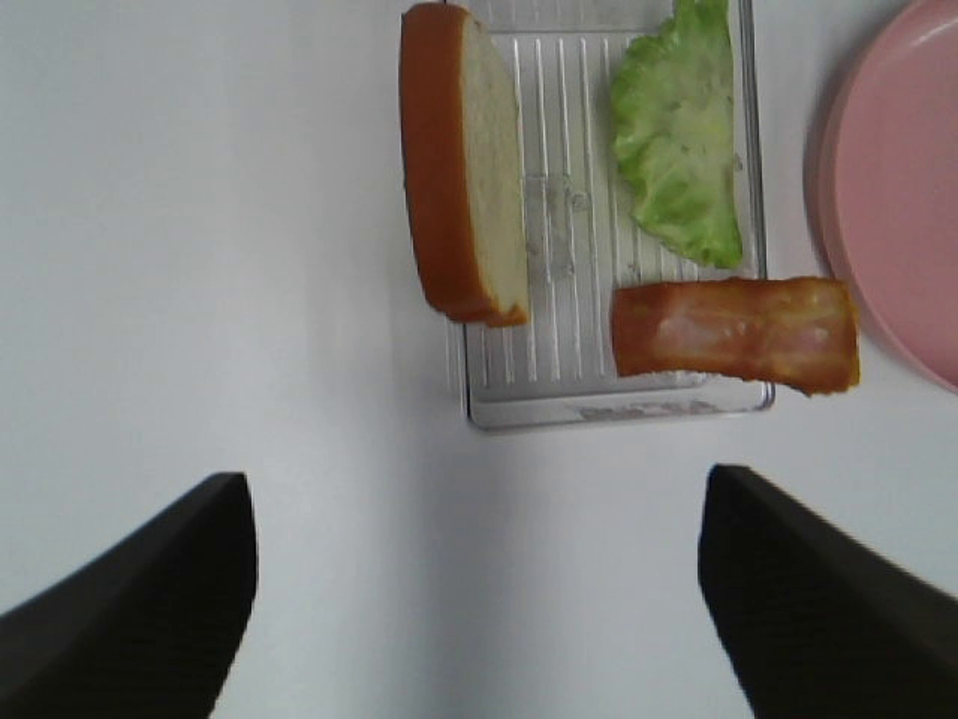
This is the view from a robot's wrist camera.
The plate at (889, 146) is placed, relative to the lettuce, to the right in this shot.
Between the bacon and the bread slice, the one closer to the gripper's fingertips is the bread slice.
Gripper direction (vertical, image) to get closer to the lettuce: up.
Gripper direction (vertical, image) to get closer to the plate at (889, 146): up.
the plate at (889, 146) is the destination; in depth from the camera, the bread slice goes farther
